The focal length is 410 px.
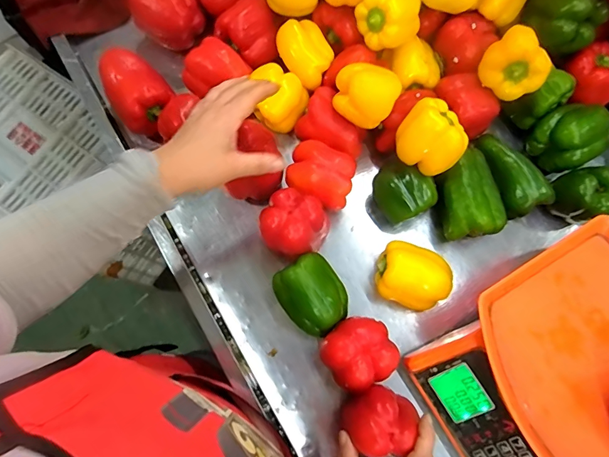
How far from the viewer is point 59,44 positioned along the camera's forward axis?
645mm

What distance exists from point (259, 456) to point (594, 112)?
57.3 cm

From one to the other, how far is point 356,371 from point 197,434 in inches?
9.72

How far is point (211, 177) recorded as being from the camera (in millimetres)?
424

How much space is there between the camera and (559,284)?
43.1 centimetres

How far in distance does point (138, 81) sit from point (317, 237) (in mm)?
318

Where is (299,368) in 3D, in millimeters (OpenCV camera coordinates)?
(-6, 184, 542)

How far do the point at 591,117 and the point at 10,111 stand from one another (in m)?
1.09

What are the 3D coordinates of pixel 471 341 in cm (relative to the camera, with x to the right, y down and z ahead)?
(18.8, 12.6, 45.2)

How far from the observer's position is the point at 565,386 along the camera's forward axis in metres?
0.40

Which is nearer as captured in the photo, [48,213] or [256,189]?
[48,213]

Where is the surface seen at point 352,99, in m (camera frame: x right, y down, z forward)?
(0.061, -0.160, 0.509)

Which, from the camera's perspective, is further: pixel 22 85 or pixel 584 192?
pixel 22 85

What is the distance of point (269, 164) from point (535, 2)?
1.412 ft

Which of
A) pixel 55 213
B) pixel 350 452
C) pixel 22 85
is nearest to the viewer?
pixel 55 213

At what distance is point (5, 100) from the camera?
0.93 metres

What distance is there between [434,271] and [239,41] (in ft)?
1.35

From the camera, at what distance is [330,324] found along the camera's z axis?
496 mm

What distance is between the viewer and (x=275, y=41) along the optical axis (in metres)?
0.59

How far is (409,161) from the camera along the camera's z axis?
496 millimetres

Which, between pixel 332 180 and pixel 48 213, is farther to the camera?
pixel 332 180

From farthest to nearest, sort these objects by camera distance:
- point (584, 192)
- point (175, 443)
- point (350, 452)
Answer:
point (584, 192) > point (350, 452) > point (175, 443)

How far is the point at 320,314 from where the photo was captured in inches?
19.22
